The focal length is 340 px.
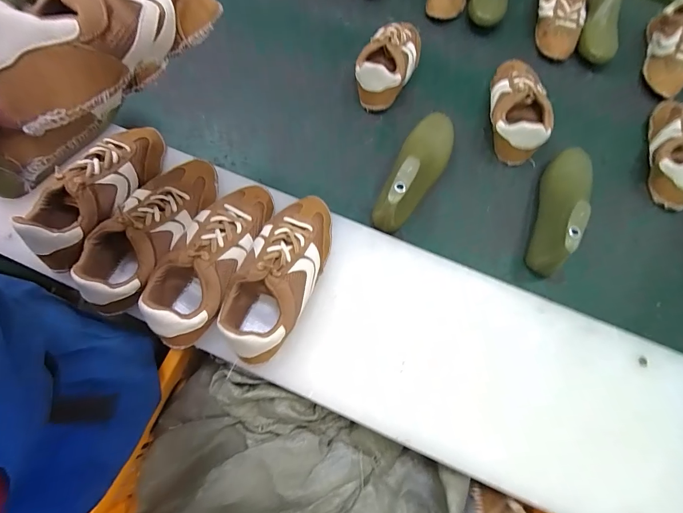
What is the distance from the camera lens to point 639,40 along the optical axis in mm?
727

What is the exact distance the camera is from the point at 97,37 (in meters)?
0.230

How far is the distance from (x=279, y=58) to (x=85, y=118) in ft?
1.733

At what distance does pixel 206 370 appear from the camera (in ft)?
1.774

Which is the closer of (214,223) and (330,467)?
(214,223)

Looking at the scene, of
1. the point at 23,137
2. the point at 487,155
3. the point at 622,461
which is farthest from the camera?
the point at 487,155

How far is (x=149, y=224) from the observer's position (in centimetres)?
42.3

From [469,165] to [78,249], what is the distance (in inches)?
23.83

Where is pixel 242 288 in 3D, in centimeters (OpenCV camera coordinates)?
(-11.8, 3.9, 40.5)

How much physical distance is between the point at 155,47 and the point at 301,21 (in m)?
0.566

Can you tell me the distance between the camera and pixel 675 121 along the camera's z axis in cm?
61.2

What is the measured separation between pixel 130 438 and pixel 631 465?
1.990ft

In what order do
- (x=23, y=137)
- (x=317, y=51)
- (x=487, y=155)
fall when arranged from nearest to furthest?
(x=23, y=137) < (x=487, y=155) < (x=317, y=51)

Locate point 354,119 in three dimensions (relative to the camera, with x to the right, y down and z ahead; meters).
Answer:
(0.024, -0.258, 0.638)

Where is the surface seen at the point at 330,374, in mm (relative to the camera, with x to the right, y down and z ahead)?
(-13, 146, 423)

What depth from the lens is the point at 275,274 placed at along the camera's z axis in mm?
391

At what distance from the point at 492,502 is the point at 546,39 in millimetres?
847

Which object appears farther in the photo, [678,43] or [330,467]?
[678,43]

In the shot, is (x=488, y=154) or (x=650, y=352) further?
(x=488, y=154)

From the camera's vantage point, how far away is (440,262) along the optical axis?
484mm

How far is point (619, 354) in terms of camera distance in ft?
1.477

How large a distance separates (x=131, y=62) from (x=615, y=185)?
0.734 m

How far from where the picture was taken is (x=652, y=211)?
1.927ft
